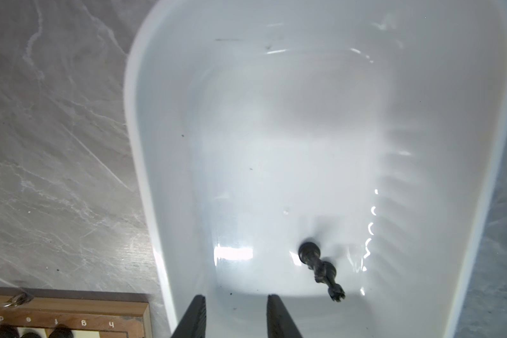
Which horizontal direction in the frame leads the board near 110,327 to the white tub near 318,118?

Right.

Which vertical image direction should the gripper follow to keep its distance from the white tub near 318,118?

Down.

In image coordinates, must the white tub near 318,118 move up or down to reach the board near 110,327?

Down.

